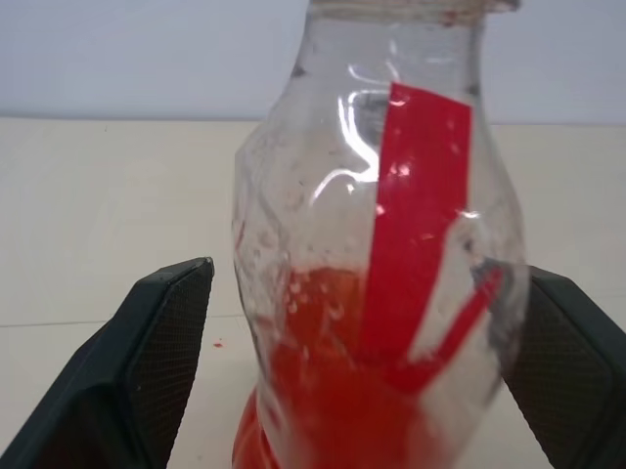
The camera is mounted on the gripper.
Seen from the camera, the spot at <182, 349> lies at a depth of 3 in.
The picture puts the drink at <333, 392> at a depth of 2 in.
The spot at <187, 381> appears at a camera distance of 3 in.
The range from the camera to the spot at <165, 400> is 3 in.
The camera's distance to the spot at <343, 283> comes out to 3 in.
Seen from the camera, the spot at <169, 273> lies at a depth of 3 in.
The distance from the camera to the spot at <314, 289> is 3 in.
